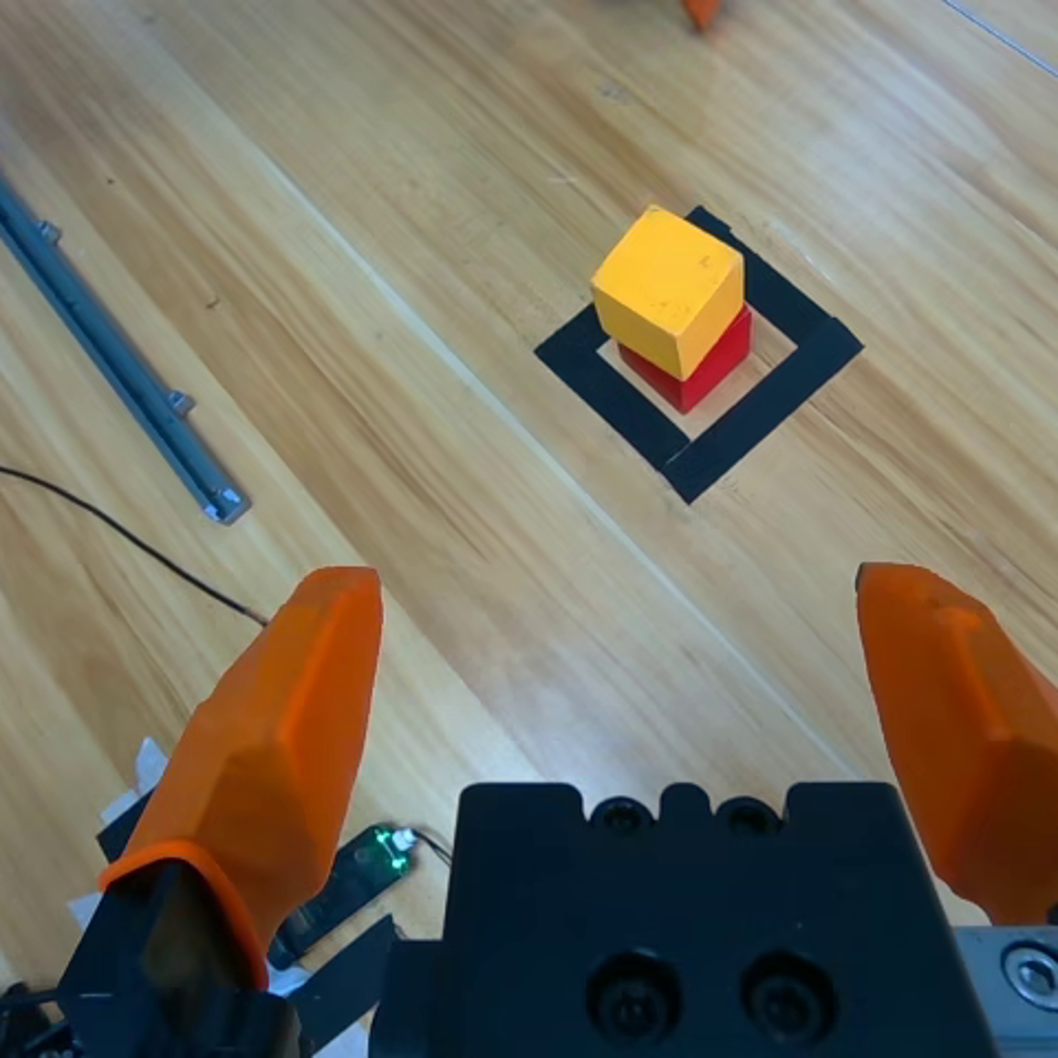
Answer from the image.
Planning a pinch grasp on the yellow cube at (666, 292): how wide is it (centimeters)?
The real-world width of the yellow cube at (666, 292) is close to 5.0 cm.
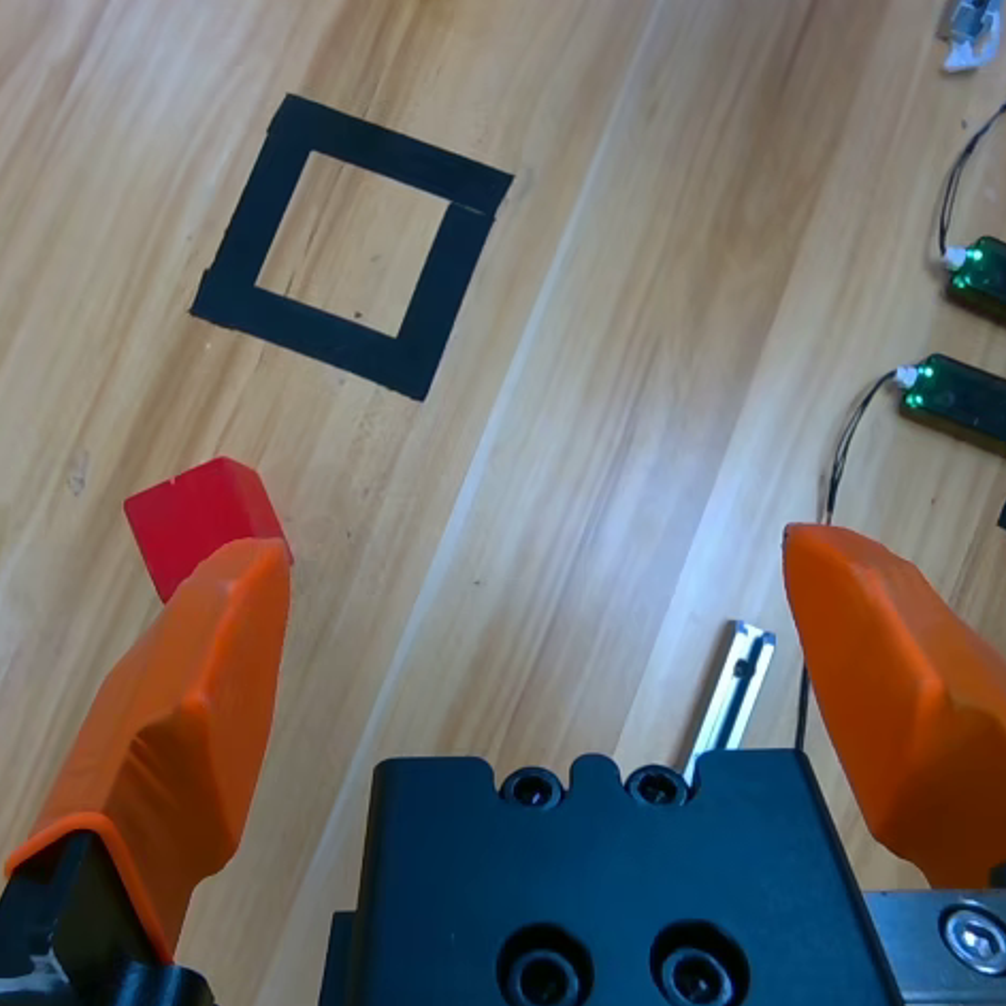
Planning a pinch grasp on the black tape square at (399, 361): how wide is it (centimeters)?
The real-world width of the black tape square at (399, 361) is close to 10.0 cm.
